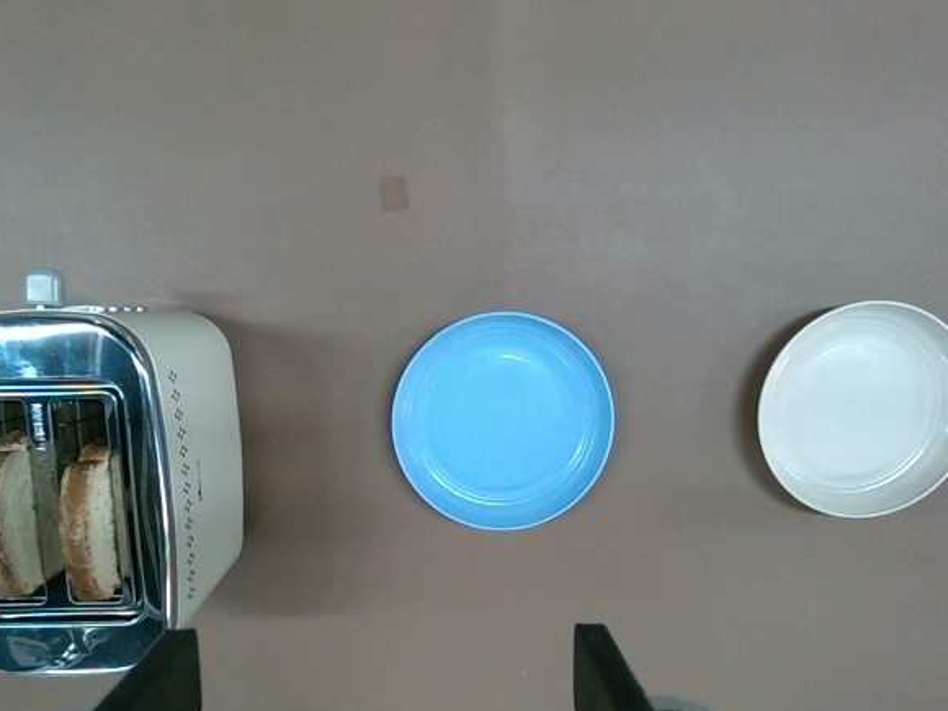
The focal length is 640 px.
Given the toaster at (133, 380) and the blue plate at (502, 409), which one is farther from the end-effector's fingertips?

the blue plate

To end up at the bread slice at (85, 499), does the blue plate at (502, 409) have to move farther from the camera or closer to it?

closer

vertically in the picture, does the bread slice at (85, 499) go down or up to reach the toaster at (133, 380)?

up

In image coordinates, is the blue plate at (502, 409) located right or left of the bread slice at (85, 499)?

right

